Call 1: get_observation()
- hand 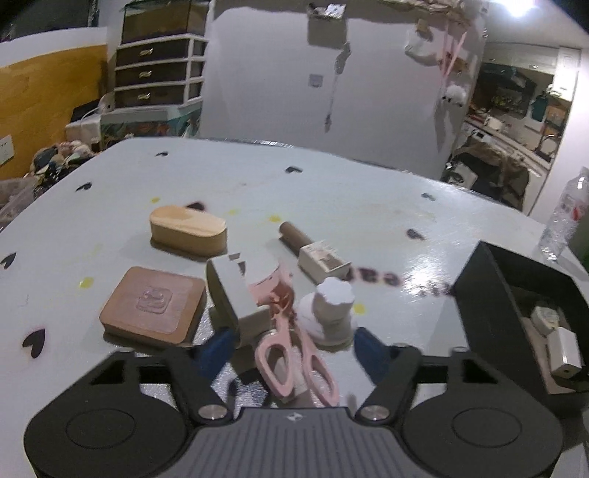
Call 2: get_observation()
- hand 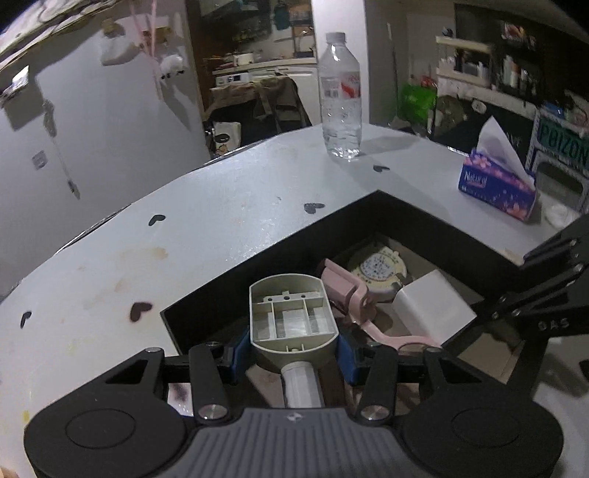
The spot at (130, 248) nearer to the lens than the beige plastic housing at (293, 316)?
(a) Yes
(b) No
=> (b) No
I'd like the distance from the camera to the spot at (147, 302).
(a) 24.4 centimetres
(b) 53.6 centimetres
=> (a) 24.4 centimetres
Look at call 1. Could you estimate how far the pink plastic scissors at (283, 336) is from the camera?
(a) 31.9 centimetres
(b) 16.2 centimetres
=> (b) 16.2 centimetres
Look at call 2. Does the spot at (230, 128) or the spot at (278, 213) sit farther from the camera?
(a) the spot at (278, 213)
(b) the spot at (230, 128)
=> (b) the spot at (230, 128)
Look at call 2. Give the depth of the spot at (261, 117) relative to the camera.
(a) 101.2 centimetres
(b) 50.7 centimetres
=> (a) 101.2 centimetres
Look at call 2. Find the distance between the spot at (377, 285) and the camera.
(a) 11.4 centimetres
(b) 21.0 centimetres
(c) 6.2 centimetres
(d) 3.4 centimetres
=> (b) 21.0 centimetres
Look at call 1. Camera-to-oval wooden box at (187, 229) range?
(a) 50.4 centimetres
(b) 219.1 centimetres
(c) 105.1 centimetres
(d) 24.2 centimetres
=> (d) 24.2 centimetres
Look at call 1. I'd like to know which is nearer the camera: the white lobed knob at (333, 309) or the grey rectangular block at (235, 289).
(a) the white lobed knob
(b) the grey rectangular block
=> (b) the grey rectangular block
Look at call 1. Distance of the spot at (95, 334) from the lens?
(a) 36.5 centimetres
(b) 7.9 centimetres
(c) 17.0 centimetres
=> (c) 17.0 centimetres
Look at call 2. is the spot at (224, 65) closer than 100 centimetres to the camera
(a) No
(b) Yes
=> (a) No
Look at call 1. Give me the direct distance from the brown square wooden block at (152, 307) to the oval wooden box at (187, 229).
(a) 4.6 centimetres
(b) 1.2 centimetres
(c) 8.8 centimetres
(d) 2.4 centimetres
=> (c) 8.8 centimetres
